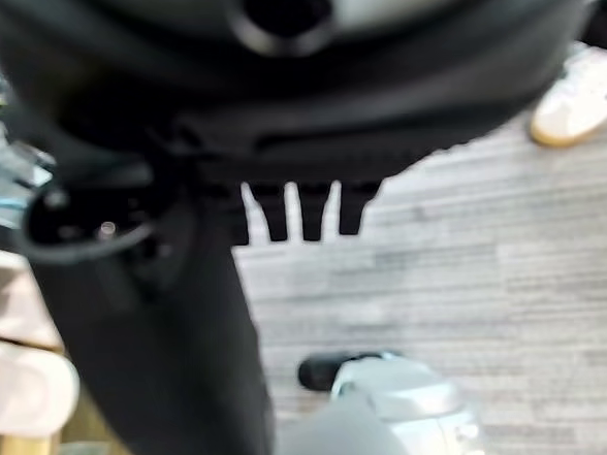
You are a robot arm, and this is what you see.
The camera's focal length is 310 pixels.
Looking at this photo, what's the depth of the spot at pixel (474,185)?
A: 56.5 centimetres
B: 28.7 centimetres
A
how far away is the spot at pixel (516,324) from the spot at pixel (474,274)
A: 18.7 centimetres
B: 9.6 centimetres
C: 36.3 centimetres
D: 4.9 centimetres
B
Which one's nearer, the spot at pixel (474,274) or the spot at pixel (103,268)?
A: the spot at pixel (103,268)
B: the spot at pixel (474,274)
A
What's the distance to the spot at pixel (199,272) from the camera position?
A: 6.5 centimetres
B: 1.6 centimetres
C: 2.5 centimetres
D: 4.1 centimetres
A
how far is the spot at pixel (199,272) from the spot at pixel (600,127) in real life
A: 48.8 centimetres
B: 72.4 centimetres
B
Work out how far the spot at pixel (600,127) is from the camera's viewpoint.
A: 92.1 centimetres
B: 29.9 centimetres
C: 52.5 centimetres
C
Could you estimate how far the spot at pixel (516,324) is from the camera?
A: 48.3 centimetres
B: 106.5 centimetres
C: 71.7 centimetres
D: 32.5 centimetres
A
